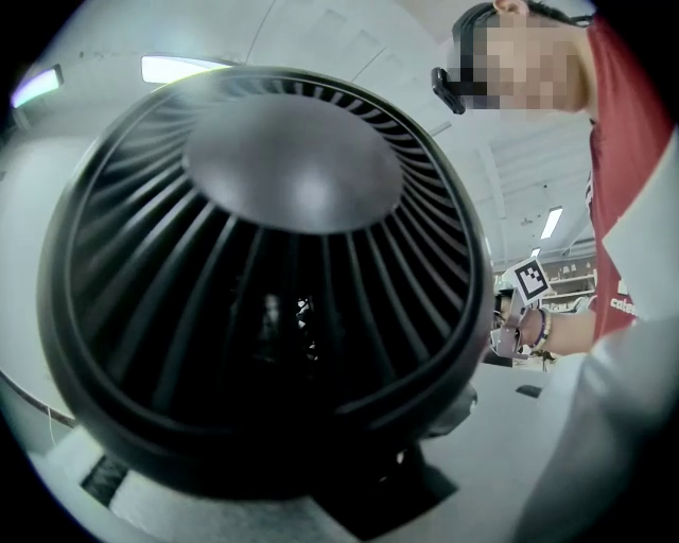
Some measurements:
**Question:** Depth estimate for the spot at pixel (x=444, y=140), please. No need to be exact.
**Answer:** about 1076 mm

